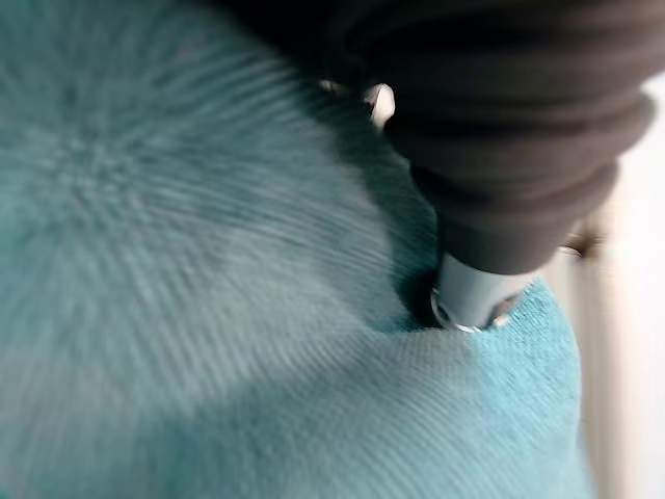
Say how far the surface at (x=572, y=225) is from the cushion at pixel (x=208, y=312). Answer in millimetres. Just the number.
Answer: 88
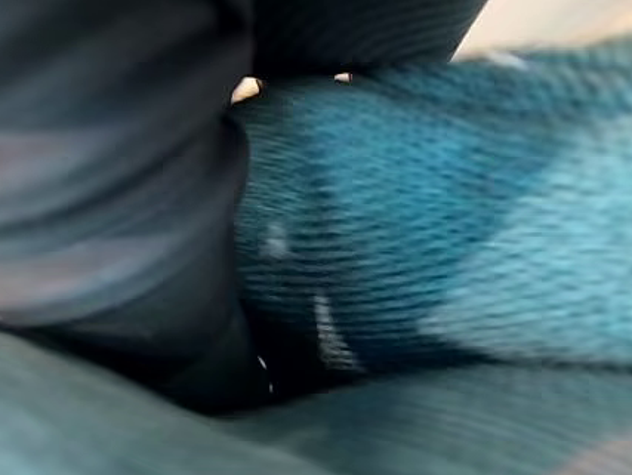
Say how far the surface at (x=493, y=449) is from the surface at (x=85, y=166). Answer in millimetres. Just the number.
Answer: 74
